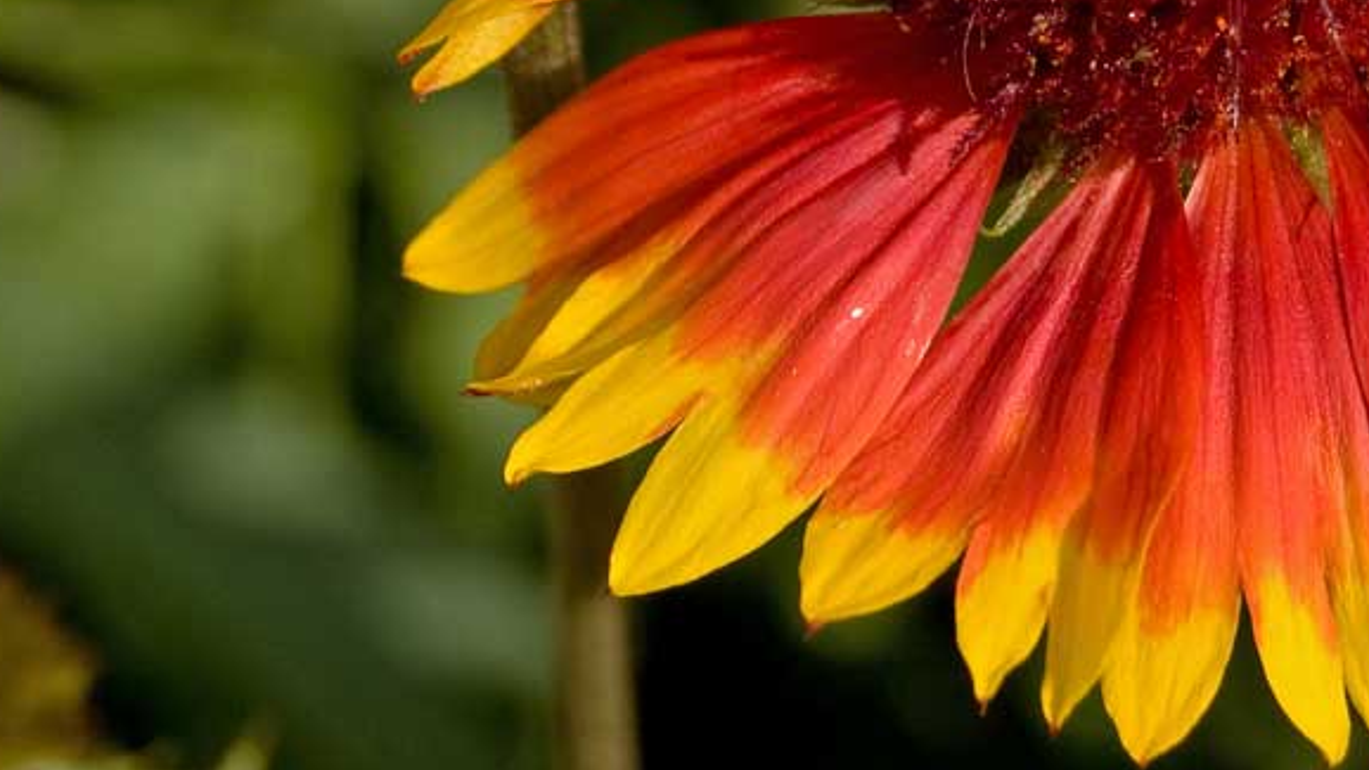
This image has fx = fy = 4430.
**Question:** i need the depth for the orange and yellow petal located at x=1280, y=496
No need to be exact.
**Answer:** 16 cm

